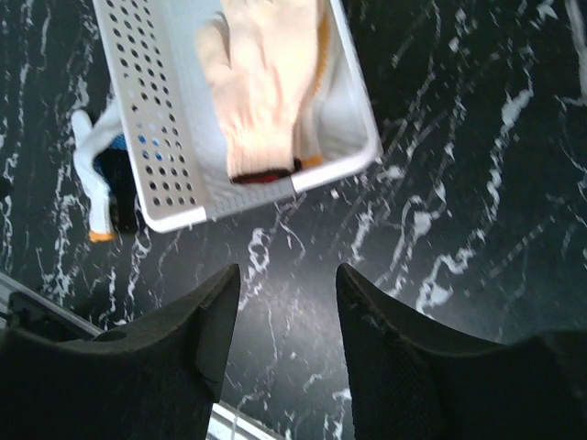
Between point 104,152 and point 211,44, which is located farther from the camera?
point 104,152

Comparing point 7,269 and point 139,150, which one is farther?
point 7,269

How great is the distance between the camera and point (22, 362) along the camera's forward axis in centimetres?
3.5

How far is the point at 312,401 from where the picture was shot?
0.354 m

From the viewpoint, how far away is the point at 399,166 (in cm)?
30.6

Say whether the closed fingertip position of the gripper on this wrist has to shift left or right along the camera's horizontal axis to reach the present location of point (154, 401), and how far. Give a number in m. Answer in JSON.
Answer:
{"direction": "left", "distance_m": 0.021}

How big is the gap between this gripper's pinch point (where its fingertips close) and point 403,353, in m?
0.088

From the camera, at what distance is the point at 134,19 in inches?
13.92

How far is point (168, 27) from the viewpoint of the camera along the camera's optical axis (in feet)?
1.280

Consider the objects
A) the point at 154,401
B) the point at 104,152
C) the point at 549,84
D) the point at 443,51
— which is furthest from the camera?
the point at 104,152

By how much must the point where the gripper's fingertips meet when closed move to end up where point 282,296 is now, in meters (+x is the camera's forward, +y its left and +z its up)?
(0.210, 0.009, -0.053)

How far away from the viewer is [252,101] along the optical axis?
32.2 cm

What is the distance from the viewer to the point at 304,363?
355mm

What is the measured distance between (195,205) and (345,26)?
0.715 ft

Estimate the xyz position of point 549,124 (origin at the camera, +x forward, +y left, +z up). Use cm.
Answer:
(26.1, -18.8, 7.3)

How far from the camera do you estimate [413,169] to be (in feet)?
0.990

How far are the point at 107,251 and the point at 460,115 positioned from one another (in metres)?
0.427

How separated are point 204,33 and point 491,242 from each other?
12.60 inches

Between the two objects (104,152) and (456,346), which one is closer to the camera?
(456,346)

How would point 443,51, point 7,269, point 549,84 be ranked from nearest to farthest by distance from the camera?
point 549,84 → point 443,51 → point 7,269

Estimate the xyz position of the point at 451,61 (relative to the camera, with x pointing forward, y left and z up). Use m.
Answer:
(0.285, -0.126, 0.130)

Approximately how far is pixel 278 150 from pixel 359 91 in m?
0.090

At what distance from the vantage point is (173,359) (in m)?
0.069

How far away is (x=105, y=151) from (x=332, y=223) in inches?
12.08

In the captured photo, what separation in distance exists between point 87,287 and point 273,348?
28.1cm

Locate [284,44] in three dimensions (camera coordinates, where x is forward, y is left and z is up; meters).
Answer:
(0.293, 0.008, 0.147)

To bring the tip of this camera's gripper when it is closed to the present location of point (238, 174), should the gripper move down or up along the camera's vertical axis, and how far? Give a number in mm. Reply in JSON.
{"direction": "up", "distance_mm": 64}
